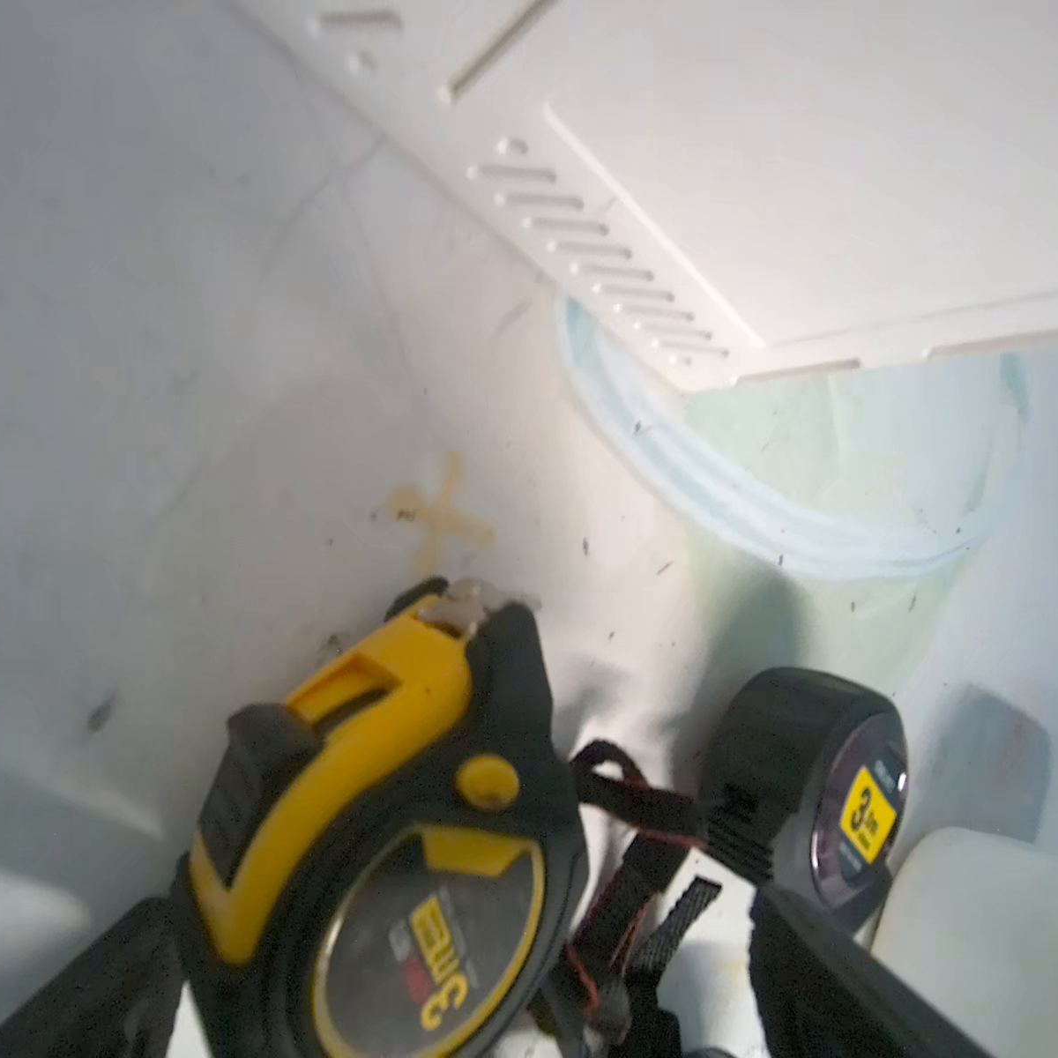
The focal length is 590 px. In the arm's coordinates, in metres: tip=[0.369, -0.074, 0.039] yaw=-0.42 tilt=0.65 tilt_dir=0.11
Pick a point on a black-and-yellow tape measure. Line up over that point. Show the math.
Black-and-yellow tape measure: at (417, 823)
Spot straight below the gripper: (465, 902)
Offset right in the image ≈ -0.015 m
Offset up in the image ≈ 0.023 m
Image right, in the arm's axes = (cos(yaw), sin(yaw)) = (cos(-0.42), sin(-0.42)) = (0.913, -0.408)
Image up, in the arm's axes = (-sin(yaw), cos(yaw)) = (0.408, 0.913)
Move = offset right × image right + offset up × image up = -0.015 × (0.913, -0.408) + 0.023 × (0.408, 0.913) = (-0.004, 0.027) m
Target = tip + move = (0.369, -0.074) + (-0.004, 0.027) = (0.365, -0.047) m
Length of the move = √((-0.004)² + 0.027²) = 0.027 m
Lined up before moving (within 0.02 m)? 0.027 ≥ 0.02, so no
